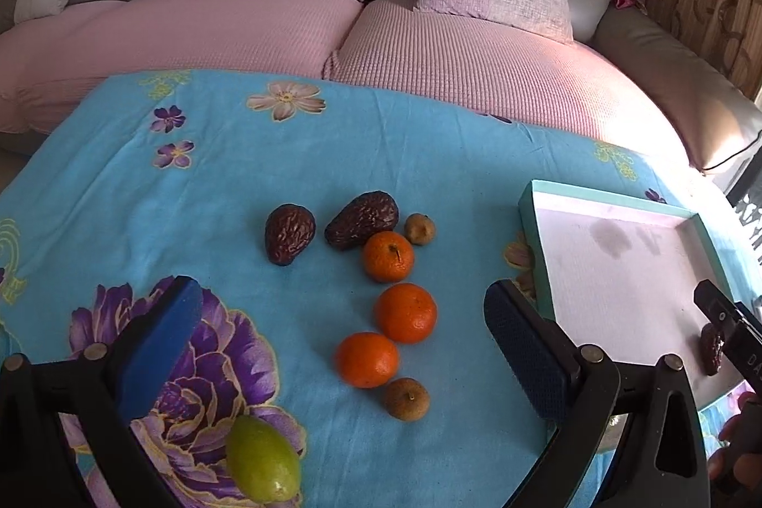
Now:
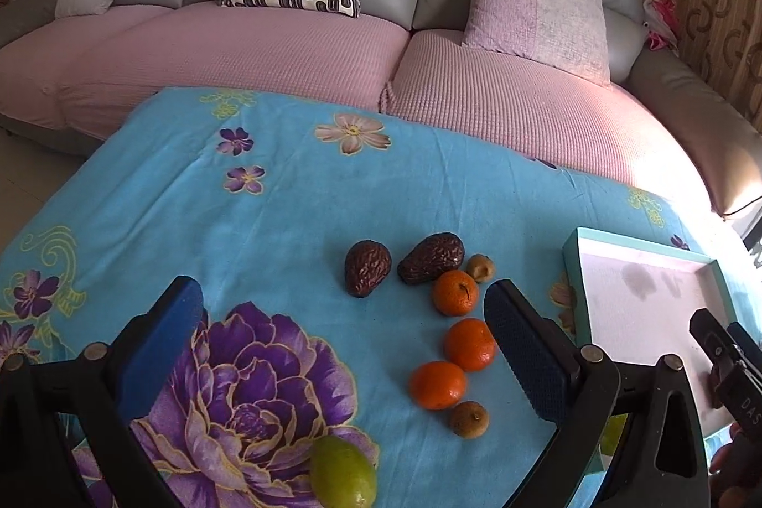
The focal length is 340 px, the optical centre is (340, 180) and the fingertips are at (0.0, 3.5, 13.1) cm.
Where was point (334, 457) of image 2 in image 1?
[245, 440]
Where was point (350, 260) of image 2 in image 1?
[269, 226]
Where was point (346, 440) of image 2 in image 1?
[268, 422]
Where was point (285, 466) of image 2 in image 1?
[207, 448]
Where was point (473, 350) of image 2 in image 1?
[406, 319]
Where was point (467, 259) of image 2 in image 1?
[403, 220]
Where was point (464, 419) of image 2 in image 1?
[395, 398]
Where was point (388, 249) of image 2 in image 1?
[311, 212]
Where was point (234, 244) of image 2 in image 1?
[159, 219]
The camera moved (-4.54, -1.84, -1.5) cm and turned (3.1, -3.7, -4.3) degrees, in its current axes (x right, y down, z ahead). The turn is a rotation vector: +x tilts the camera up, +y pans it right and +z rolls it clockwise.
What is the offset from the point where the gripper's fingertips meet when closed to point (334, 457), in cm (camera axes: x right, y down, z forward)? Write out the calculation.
In image 1: (245, 440)
Lens distortion: too large to triangulate
Depth: about 14.0 cm
Right of the camera: about -0.3 cm
Down from the camera: about 15.2 cm
From the fingertips = (right, down, depth) - fingertips = (-0.3, 15.2, 14.0) - (0.0, 3.5, 13.1) = (-0.3, 11.7, 0.9) cm
Is that point where the fingertips would close? no
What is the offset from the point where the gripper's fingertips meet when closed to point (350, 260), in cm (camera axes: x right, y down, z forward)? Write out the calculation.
In image 1: (269, 226)
Lens distortion: small
Corrected for the turn = (269, 226) rotated by (-3.1, 3.7, 4.3) degrees = (287, 240)
Shift in x = 287 - 350 = -63 px
Pixels from centre = 287 - 340 = -53 px
Depth = (focal length * move right - pixels from centre * move ahead) / shift = (340 * (-4.54) - (-53) * (-1.5)) / (-63) = (-1543.6 - 79.5) / (-63) = -1623.1 / (-63) = 25.8 cm
Right of the camera: about 0.8 cm
Down from the camera: about 6.2 cm
From the fingertips = (right, down, depth) - fingertips = (0.8, 6.2, 25.8) - (0.0, 3.5, 13.1) = (0.8, 2.7, 12.7) cm
Is that point where the fingertips would close? no
